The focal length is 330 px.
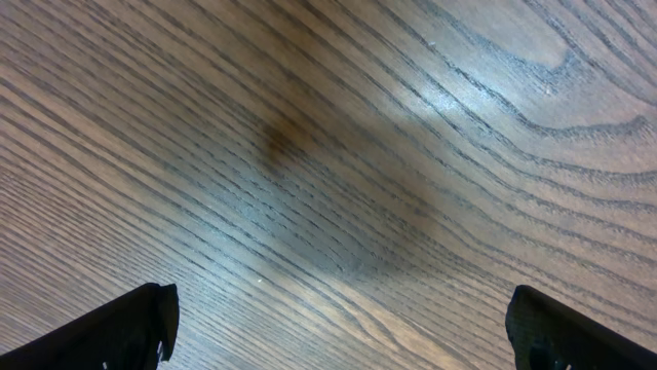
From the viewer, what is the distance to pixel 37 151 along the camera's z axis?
13.5 centimetres

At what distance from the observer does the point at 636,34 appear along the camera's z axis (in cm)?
10.7

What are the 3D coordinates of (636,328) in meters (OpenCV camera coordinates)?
(0.137, 0.063, 0.147)

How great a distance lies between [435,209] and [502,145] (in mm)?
34

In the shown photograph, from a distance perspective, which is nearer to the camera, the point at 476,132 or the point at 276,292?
the point at 476,132

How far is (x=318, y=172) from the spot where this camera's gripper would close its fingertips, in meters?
0.053

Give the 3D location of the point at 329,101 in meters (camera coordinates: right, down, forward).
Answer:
(0.000, -0.031, 0.120)

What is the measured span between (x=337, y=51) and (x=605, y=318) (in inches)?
6.39

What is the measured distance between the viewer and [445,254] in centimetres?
14.0

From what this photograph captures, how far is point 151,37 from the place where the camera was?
0.116 m

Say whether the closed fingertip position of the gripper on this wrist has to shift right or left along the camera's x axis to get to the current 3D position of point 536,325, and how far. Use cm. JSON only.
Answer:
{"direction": "right", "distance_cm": 5.2}

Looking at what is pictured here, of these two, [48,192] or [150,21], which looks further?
[48,192]

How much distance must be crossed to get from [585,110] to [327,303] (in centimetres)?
12.7

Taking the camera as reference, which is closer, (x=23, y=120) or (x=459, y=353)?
(x=23, y=120)

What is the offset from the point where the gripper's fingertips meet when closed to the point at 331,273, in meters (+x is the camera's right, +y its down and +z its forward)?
(0.002, 0.005, 0.052)

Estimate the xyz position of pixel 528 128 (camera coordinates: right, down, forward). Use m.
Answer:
(0.072, -0.021, 0.120)

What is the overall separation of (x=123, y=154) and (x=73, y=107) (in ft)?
0.081

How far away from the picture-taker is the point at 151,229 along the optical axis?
0.475ft

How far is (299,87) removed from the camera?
4.70 inches

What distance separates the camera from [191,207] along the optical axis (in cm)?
14.0

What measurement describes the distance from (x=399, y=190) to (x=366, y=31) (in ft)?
0.194

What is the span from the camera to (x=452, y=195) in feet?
0.429

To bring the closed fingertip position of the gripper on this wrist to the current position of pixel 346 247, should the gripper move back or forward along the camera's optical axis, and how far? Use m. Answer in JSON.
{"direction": "forward", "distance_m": 0.047}

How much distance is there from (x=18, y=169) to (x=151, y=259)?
0.065 meters

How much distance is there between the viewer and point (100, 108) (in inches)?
4.99
